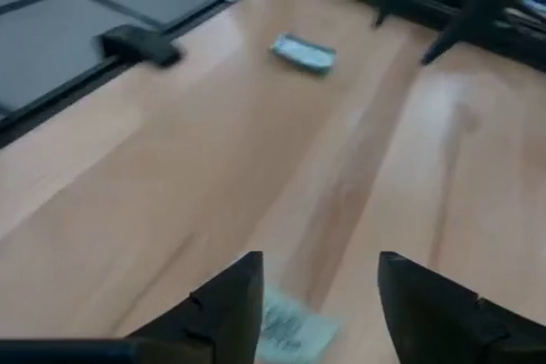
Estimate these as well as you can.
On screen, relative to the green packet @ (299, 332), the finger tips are higher.
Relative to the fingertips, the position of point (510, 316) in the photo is lower.
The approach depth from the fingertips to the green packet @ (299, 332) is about 0.028 metres.
